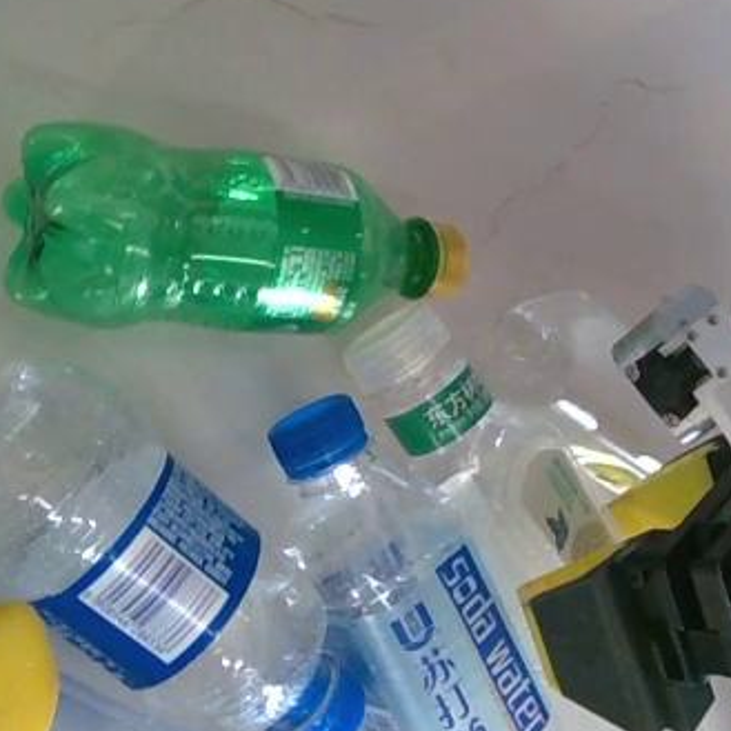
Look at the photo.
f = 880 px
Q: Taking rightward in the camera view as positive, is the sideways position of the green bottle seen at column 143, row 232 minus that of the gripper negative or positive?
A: Negative.
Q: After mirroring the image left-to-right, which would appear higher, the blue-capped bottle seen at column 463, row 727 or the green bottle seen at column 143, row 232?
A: The green bottle.
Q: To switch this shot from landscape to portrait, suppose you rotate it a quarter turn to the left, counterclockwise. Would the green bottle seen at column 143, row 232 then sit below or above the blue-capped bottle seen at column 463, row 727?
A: Below.
